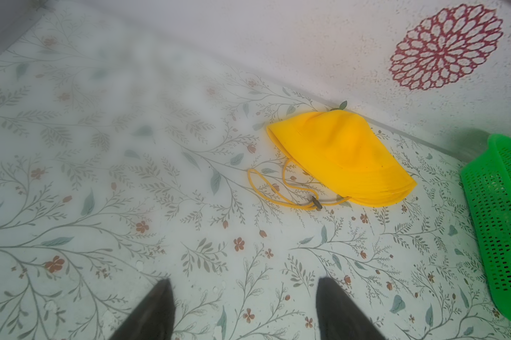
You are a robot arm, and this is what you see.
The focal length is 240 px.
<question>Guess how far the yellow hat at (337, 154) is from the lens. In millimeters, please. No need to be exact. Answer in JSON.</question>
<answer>{"value_mm": 442}</answer>
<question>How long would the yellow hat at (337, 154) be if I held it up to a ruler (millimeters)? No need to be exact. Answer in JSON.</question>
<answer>{"value_mm": 261}</answer>
